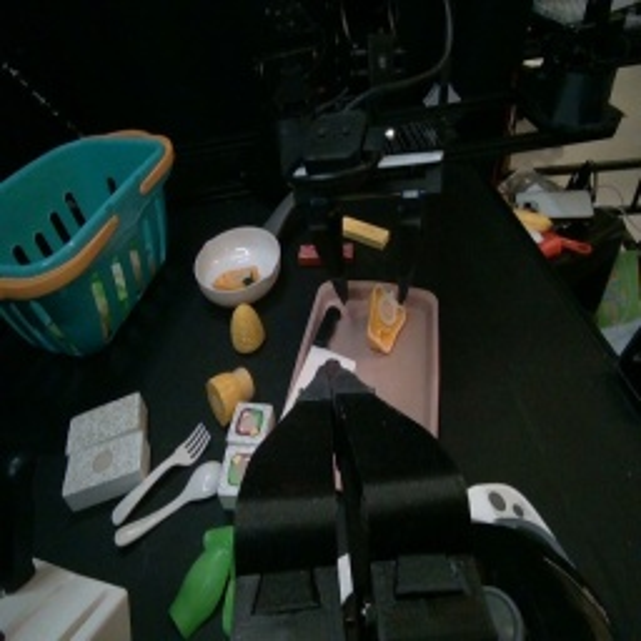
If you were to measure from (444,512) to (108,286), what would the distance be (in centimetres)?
51.8

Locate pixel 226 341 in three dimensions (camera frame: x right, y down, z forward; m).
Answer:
(-0.125, 0.018, 0.517)

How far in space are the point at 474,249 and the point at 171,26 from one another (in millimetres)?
577

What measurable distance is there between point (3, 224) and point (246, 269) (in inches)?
12.64

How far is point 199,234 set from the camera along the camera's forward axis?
0.675 meters

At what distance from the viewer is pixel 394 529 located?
0.210ft

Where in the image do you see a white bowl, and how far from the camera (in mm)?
(241,259), 605 mm

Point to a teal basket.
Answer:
(88, 226)

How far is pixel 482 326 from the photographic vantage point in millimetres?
489

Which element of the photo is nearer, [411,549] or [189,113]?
[411,549]

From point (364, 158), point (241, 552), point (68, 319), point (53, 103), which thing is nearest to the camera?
point (241, 552)

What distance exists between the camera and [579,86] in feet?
2.255

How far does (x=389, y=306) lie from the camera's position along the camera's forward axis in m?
0.477

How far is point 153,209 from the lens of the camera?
554mm

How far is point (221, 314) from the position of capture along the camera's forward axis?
1.796 feet

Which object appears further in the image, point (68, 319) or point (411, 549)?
point (68, 319)

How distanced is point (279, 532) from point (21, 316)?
0.530m

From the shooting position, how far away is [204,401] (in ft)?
1.517

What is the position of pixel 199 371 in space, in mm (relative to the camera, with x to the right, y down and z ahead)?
(-153, 45, 490)
